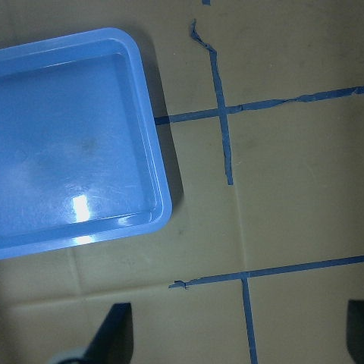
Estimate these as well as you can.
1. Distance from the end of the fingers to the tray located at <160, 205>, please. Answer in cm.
32.9 cm.
